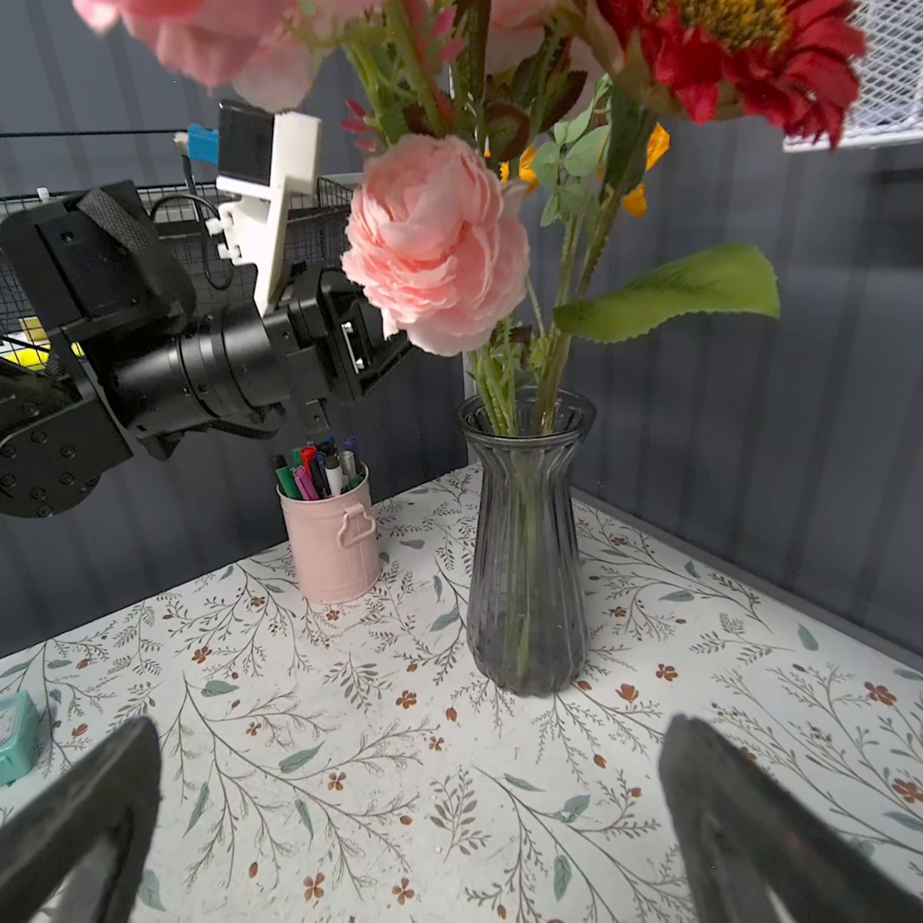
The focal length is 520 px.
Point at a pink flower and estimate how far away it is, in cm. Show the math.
Position in the image: (439, 244)
Endpoints: (348, 230), (528, 258)
Size in pixels = √((528 − 348)² + (258 − 230)²) = 182 px
Real size ≈ 6.8 cm
Distance = focal length × real size / size in pixels = 520 × 6.8 / 182 = 19.4 cm
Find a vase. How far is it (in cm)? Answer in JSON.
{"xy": [527, 604], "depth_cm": 38.8}
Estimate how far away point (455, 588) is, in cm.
54.0
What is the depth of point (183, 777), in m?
0.383
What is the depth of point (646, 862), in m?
0.308
